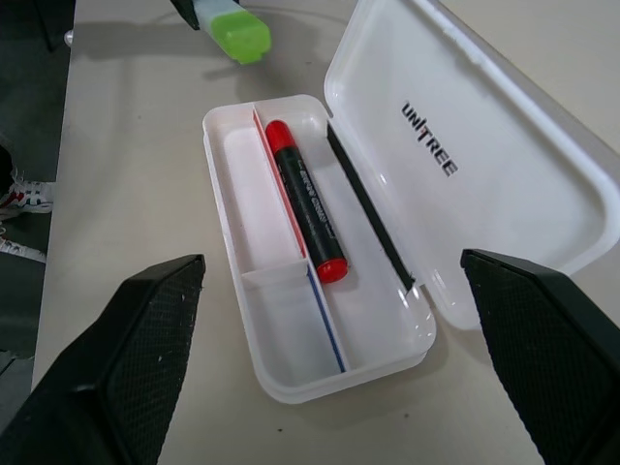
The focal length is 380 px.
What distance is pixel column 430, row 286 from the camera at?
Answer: 19.7 cm
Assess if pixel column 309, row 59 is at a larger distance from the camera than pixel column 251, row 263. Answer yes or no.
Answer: Yes
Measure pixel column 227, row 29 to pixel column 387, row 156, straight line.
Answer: 12.5 cm
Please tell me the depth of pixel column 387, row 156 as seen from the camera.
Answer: 22.7 cm
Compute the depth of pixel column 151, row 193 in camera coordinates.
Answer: 25.2 cm
